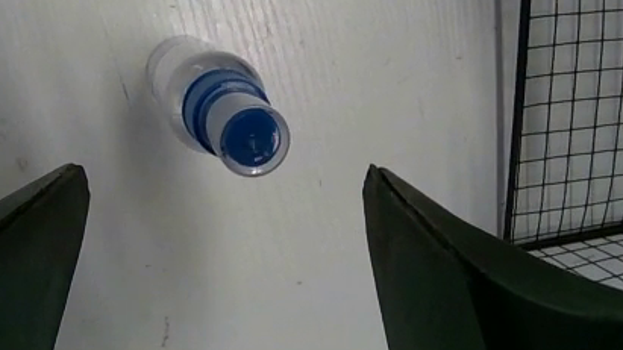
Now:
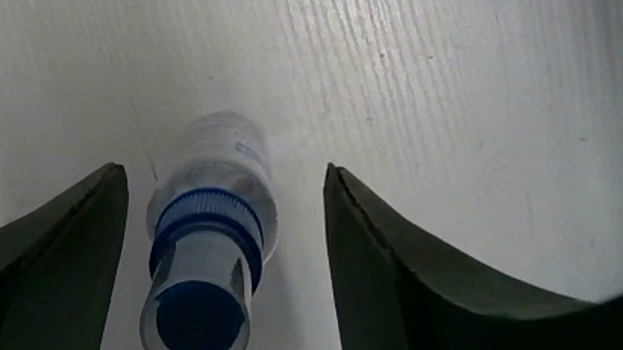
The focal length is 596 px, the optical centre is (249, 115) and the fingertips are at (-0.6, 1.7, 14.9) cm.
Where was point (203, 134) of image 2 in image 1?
[171, 53]
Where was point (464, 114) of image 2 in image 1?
[375, 38]
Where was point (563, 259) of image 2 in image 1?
[445, 153]
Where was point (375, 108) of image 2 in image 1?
[306, 33]
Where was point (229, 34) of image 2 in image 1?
out of view
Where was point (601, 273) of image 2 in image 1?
[472, 162]
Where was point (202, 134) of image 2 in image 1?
[169, 53]
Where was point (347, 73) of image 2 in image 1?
[285, 4]
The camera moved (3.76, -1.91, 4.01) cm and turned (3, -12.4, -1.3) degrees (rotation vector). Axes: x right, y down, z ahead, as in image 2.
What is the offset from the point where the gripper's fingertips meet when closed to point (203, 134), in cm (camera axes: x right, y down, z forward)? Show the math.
Match in image 1: (171, 53)
Lens distortion: small
Without the rotation = (171, 53) rotated by (-3, 12.4, 1.3) degrees = (302, 84)
Parallax in x = 302 - 203 = 99 px
Pixels from centre = 302 - 249 = 53 px
Depth = (focal length * move right - pixels from centre * move ahead) / parallax = (596 * 3.76 - 53 * 4.01) / 99 = (2240.96 - 212.53) / 99 = 2028.43 / 99 = 20.5 cm
Right of the camera = (x - centre x) * depth / focal length = (203 - 249) * 20.5 / 596 = -1.6 cm
Down from the camera = (y - centre y) * depth / focal length = (134 - 115) * 20.5 / 596 = 0.7 cm
From the fingertips = (right, down, depth) - fingertips = (-1.6, 0.7, 20.5) - (-0.6, 1.7, 14.9) = (-1.0, -1.0, 5.6) cm
Would the fingertips close on that exact spot? no
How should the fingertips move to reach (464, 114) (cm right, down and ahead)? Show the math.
Match in image 1: (375, 38)
Lens distortion: small
Without the rotation = (375, 38) rotated by (-3, 12.4, 1.3) degrees = (519, 70)
Parallax in x = 519 - 464 = 55 px
Pixels from centre = 519 - 249 = 270 px
Depth = (focal length * move right - pixels from centre * move ahead) / parallax = (596 * 3.76 - 270 * 4.01) / 55 = (2240.96 - 1082.7) / 55 = 1158.26 / 55 = 21.1 cm
Right of the camera = (x - centre x) * depth / focal length = (464 - 249) * 21.1 / 596 = 7.6 cm
Down from the camera = (y - centre y) * depth / focal length = (114 - 115) * 21.1 / 596 = 0.0 cm
From the fingertips = (right, down, depth) - fingertips = (7.6, 0.0, 21.1) - (-0.6, 1.7, 14.9) = (8.2, -1.7, 6.2) cm
Would the fingertips close on that exact spot? no
